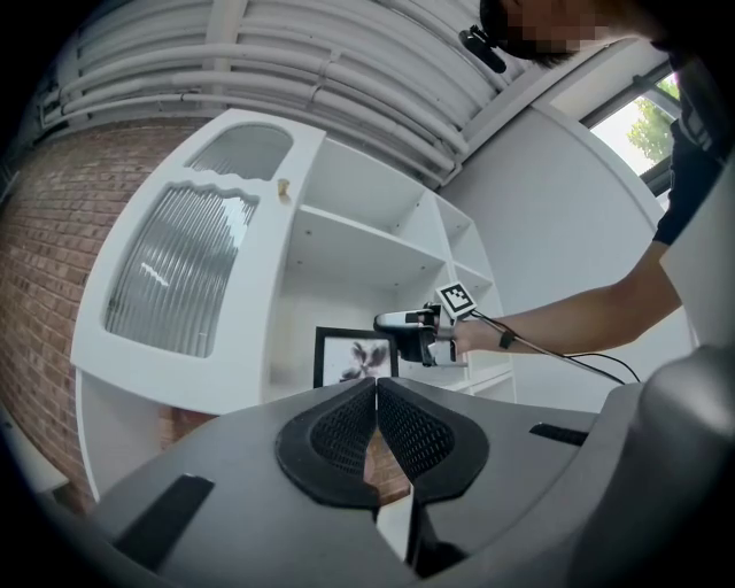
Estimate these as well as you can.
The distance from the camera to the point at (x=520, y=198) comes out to 76 cm.
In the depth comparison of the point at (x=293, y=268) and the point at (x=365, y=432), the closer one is the point at (x=365, y=432).
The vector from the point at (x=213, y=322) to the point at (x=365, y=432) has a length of 20 cm.
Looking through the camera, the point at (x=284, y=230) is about 23 cm away.
